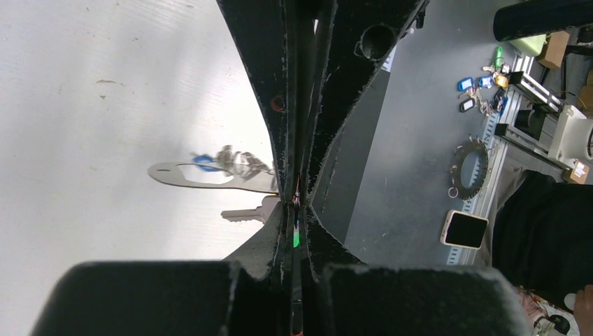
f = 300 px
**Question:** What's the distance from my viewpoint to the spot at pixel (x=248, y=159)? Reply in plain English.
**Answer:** It's 41.8cm away.

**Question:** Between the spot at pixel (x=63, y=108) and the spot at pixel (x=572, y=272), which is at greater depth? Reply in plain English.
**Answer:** The spot at pixel (x=572, y=272) is the farther one.

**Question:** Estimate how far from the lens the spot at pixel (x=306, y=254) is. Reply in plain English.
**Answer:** Maybe 8.3cm.

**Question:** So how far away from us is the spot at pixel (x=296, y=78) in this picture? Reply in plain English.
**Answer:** About 8.9cm.

